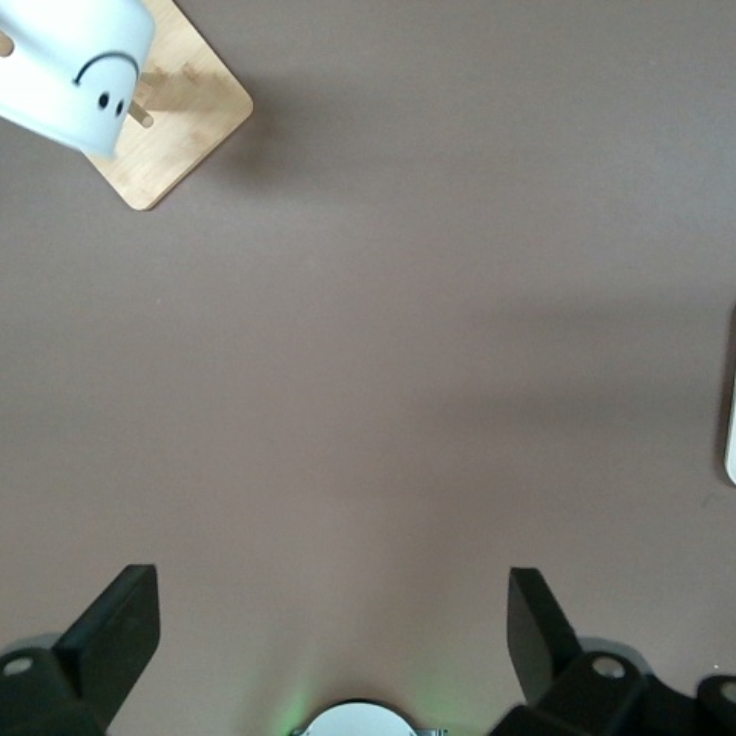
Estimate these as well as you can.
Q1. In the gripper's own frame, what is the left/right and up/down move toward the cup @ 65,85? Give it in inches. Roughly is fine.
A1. left: 6 inches, then up: 8 inches

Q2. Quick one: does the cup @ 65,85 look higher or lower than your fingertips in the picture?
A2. higher

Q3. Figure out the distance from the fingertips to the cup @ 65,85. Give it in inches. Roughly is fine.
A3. 12 inches

